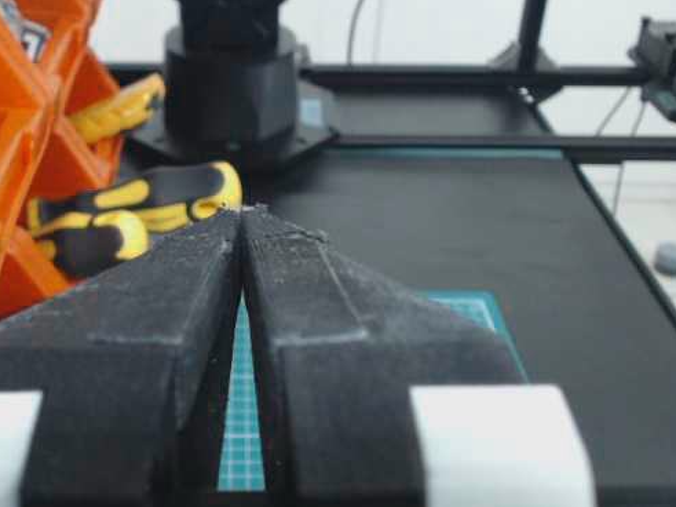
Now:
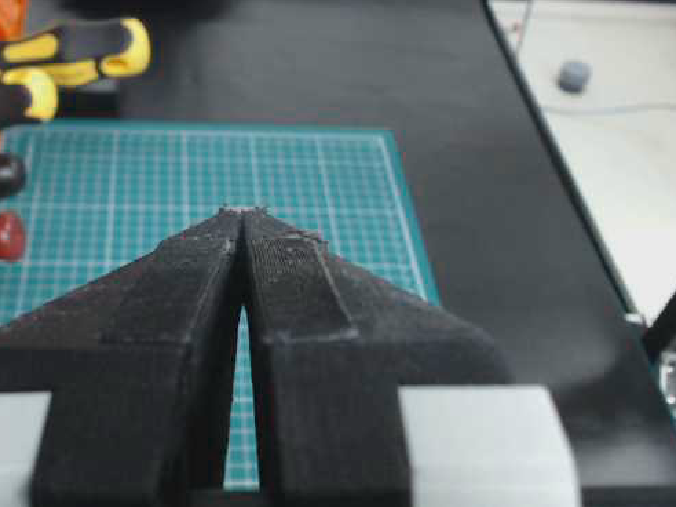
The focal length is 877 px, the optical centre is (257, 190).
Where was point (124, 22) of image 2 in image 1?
[215, 165]
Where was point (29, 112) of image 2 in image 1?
[119, 253]
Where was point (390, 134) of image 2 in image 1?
[491, 298]
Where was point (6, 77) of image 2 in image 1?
[96, 220]
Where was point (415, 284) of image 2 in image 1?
hidden
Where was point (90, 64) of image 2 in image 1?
[180, 208]
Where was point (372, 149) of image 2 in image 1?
[473, 313]
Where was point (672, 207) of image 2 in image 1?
out of view
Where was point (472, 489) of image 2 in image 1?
on the gripper
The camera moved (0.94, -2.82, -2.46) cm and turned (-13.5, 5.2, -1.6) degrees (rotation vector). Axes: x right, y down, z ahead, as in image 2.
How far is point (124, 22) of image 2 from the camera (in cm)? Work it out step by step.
Same point in image 1: (215, 165)
Lens distortion: small
Without the rotation = (215, 165) rotated by (13.5, -5.2, 1.6) degrees = (135, -51)
Disparity in y = -51 − 22 = -73 px
Pixels from centre = -51 − 190 = -241 px
Depth = (focal length × move down − pixels from centre × move ahead) ÷ disparity = (877 × (-2.82) − (-241) × (-2.46)) ÷ (-73) = (-2473.14 − 592.86) ÷ (-73) = -3066 ÷ (-73) = 42.0 cm
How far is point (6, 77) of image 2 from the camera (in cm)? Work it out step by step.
Same point in image 1: (96, 220)
Lens distortion: small
Without the rotation = (96, 220) rotated by (13.5, -5.2, 1.6) degrees = (10, 3)
Disparity in y = 3 − 77 = -74 px
Pixels from centre = 3 − 190 = -187 px
Depth = (focal length × move down − pixels from centre × move ahead) ÷ disparity = (877 × (-2.82) − (-187) × (-2.46)) ÷ (-74) = (-2473.14 − 460.02) ÷ (-74) = -2933.16 ÷ (-74) = 39.6 cm
